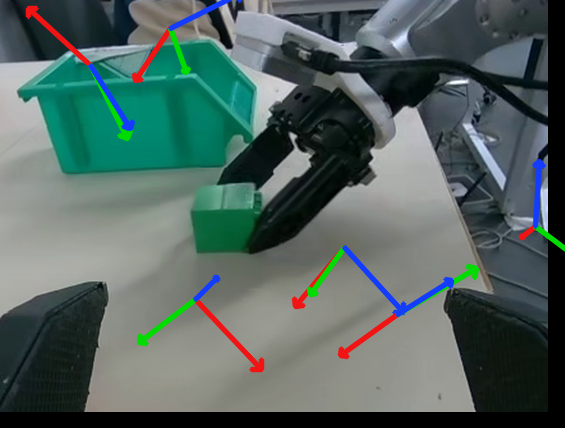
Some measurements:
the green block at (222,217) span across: 4.0 cm.
